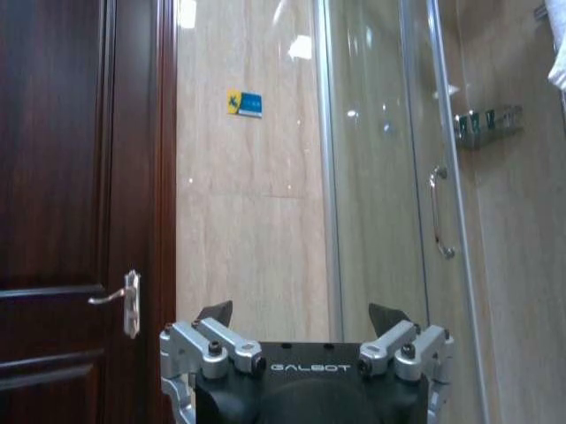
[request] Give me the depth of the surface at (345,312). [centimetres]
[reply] 94 centimetres.
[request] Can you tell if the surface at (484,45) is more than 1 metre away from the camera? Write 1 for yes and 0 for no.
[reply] 1
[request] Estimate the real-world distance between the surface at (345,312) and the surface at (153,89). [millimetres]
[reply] 802 millimetres.
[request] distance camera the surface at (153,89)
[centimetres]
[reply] 87 centimetres.
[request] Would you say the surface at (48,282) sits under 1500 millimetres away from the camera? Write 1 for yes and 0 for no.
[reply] 1
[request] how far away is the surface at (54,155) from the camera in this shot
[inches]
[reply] 32 inches.
